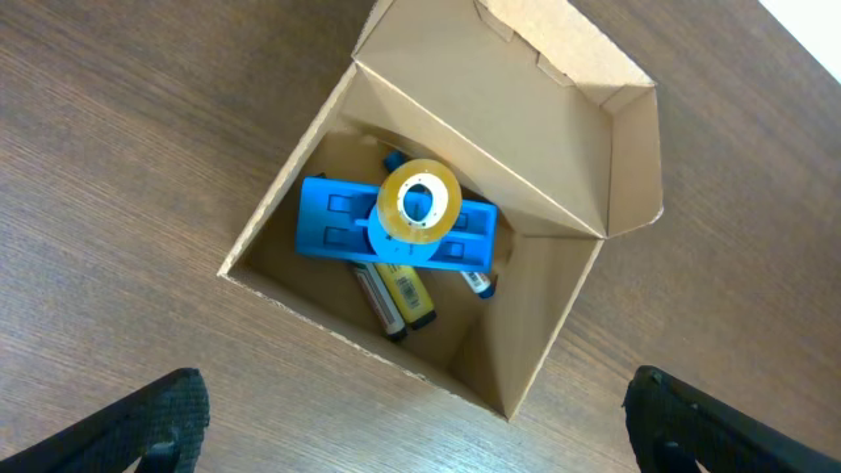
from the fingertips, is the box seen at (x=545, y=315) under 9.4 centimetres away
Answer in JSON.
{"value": false}

